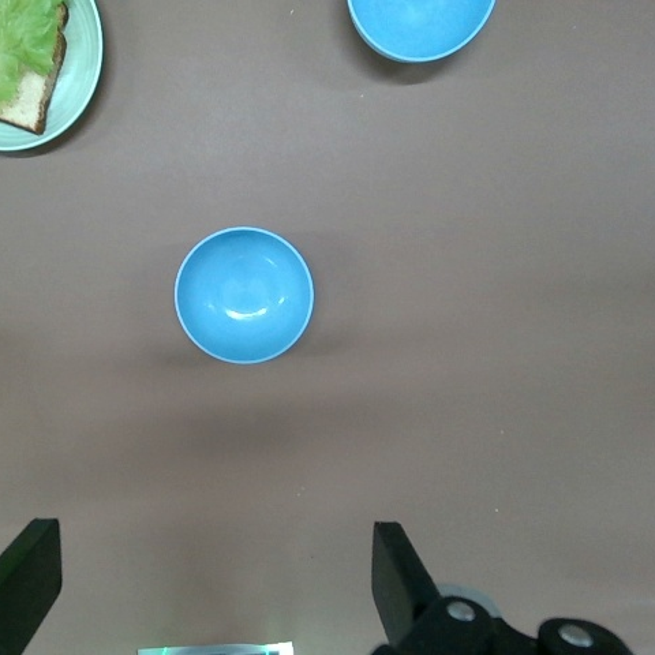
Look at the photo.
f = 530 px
<question>Tool tip moves 34 inches along its heading. Still short of the blue bowl at (243, 283) afterwards? (yes/no)</question>
<answer>no</answer>
<question>The gripper should point straight at the blue bowl at (243, 283). How far must it move in each in-plane direction?</question>
<answer>0.0 inches right, then 3.2 inches up</answer>
